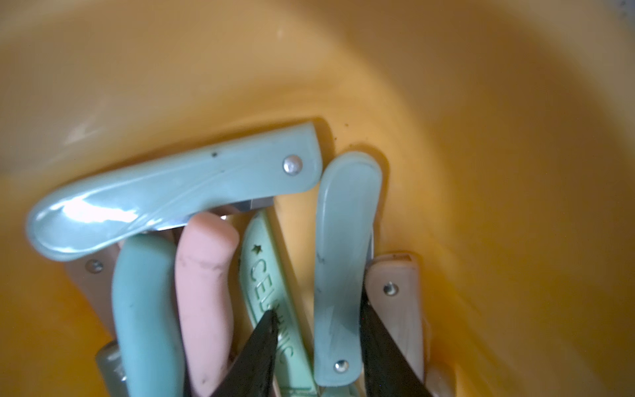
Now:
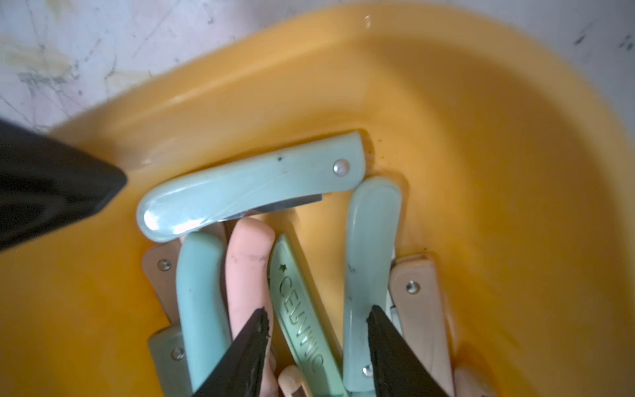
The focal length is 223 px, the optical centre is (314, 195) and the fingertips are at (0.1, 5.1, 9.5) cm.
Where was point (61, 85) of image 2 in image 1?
out of view
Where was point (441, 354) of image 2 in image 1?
[415, 357]
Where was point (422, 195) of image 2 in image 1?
[397, 188]
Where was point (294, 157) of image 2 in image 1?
[232, 153]
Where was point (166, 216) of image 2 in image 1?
[68, 229]
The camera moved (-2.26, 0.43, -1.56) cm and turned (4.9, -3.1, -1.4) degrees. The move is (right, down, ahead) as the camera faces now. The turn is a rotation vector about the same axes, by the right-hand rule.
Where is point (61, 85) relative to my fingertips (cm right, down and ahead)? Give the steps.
Same point in image 1: out of view, so can't triangulate
Depth: about 11.3 cm
Right of the camera: about -12.9 cm
Down from the camera: about -5.2 cm
Offset = (right, down, depth) - fingertips = (-12.9, -5.2, 11.3) - (0.1, 5.1, 9.5) = (-13.0, -10.3, 1.8) cm
Between the fingers? no
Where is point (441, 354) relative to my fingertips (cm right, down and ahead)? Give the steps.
Same point in image 1: (415, 357)
Lens distortion: small
Corrected for the turn = (415, 357) rotated by (-4.9, 3.1, 1.4) degrees = (433, 396)
Parallax in y = 396 - 354 = 42 px
Pixels from centre = 396 - 195 = 201 px
Depth = (focal length * move down - pixels from centre * move ahead) / parallax = (223 * 0.43 - 201 * (-1.56)) / 42 = (95.89 - (-313.56)) / 42 = 409.45 / 42 = 9.7 cm
Right of the camera: about 5.6 cm
Down from the camera: about 6.5 cm
Offset = (right, down, depth) - fingertips = (5.6, 6.5, 9.7) - (0.1, 5.1, 9.5) = (5.5, 1.4, 0.2) cm
Between the fingers? no
